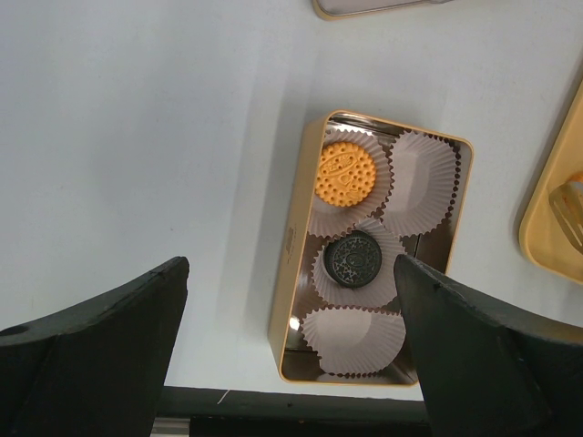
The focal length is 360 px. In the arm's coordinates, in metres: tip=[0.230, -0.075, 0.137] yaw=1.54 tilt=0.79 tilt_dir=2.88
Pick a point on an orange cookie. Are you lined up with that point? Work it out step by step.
Orange cookie: pixel (347, 170)
Going straight down, the gripper lands at: (255, 224)
Gap right in the picture ≈ 0.066 m
Gap up in the picture ≈ 0.040 m
Picture right, in the arm's axes = (cos(yaw), sin(yaw)) = (cos(1.54), sin(1.54)) = (0.031, 1.000)
Picture up, in the arm's axes = (-sin(yaw), cos(yaw)) = (-1.000, 0.031)
Move = gap right × picture right + gap up × picture up = 0.066 × (0.031, 1.000) + 0.040 × (-1.000, 0.031) = (-0.038, 0.067) m
Target = tip + move = (0.230, -0.075) + (-0.038, 0.067) = (0.192, -0.008) m
Length of the move = √((-0.038)² + 0.067²) = 0.077 m
Lined up (within 0.02 m)? 0.077 ≥ 0.02, so no
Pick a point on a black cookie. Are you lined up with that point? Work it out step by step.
Black cookie: pixel (352, 259)
Going straight down, the gripper lands at: (255, 224)
Gap right in the picture ≈ 0.074 m
Gap up in the picture ≈ -0.028 m
Picture right, in the arm's axes = (cos(yaw), sin(yaw)) = (cos(1.54), sin(1.54)) = (0.031, 1.000)
Picture up, in the arm's axes = (-sin(yaw), cos(yaw)) = (-1.000, 0.031)
Move = gap right × picture right + gap up × picture up = 0.074 × (0.031, 1.000) + (-0.028) × (-1.000, 0.031) = (0.030, 0.073) m
Target = tip + move = (0.230, -0.075) + (0.030, 0.073) = (0.260, -0.002) m
Length of the move = √(0.030² + 0.073²) = 0.079 m
Lined up (within 0.02 m)? 0.079 ≥ 0.02, so no
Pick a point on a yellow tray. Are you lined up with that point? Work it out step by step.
Yellow tray: pixel (545, 245)
Going straight down, the gripper lands at: (255, 224)
Gap right in the picture ≈ 0.276 m
Gap up in the picture ≈ -0.030 m
Picture right, in the arm's axes = (cos(yaw), sin(yaw)) = (cos(1.54), sin(1.54)) = (0.031, 1.000)
Picture up, in the arm's axes = (-sin(yaw), cos(yaw)) = (-1.000, 0.031)
Move = gap right × picture right + gap up × picture up = 0.276 × (0.031, 1.000) + (-0.030) × (-1.000, 0.031) = (0.039, 0.275) m
Target = tip + move = (0.230, -0.075) + (0.039, 0.275) = (0.269, 0.200) m
Length of the move = √(0.039² + 0.275²) = 0.278 m
Lined up (within 0.02 m)? 0.278 ≥ 0.02, so no
